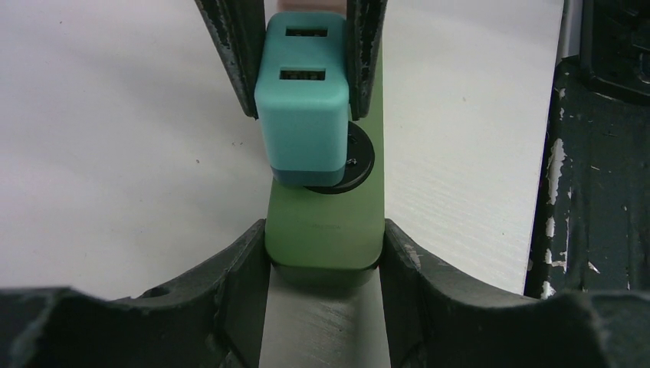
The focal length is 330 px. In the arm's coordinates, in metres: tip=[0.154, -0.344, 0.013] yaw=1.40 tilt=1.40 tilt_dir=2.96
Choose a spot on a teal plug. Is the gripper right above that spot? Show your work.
Teal plug: at (303, 115)
Spot straight below the gripper: (325, 226)
Gap right in the picture ≈ -0.008 m
Gap up in the picture ≈ 0.002 m
Picture right, in the arm's axes = (cos(yaw), sin(yaw)) = (cos(1.40), sin(1.40)) = (0.170, 0.985)
Picture up, in the arm's axes = (-sin(yaw), cos(yaw)) = (-0.985, 0.170)
Move = gap right × picture right + gap up × picture up = -0.008 × (0.170, 0.985) + 0.002 × (-0.985, 0.170) = (-0.003, -0.008) m
Target = tip + move = (0.154, -0.344) + (-0.003, -0.008) = (0.151, -0.352) m
Length of the move = √((-0.003)² + (-0.008)²) = 0.009 m
Lined up (within 0.02 m)? 0.009 < 0.02, so yes
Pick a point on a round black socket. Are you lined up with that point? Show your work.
Round black socket: at (359, 162)
Spot straight below the gripper: (325, 226)
Gap right in the picture ≈ 0.012 m
Gap up in the picture ≈ 0.016 m
Picture right, in the arm's axes = (cos(yaw), sin(yaw)) = (cos(1.40), sin(1.40)) = (0.170, 0.985)
Picture up, in the arm's axes = (-sin(yaw), cos(yaw)) = (-0.985, 0.170)
Move = gap right × picture right + gap up × picture up = 0.012 × (0.170, 0.985) + 0.016 × (-0.985, 0.170) = (-0.014, 0.015) m
Target = tip + move = (0.154, -0.344) + (-0.014, 0.015) = (0.140, -0.329) m
Length of the move = √((-0.014)² + 0.015²) = 0.021 m
Lined up (within 0.02 m)? 0.021 ≥ 0.02, so no
